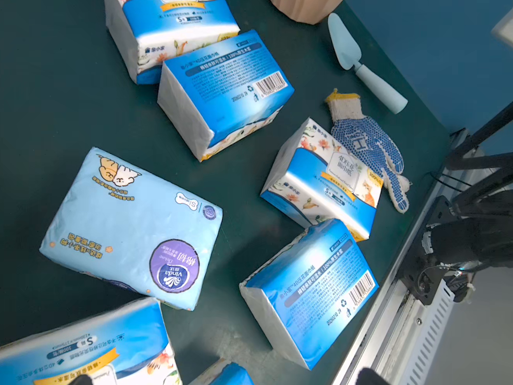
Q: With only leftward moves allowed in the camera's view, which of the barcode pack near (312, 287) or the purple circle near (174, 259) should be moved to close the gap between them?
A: The barcode pack
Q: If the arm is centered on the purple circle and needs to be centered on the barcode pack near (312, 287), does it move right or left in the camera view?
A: Right
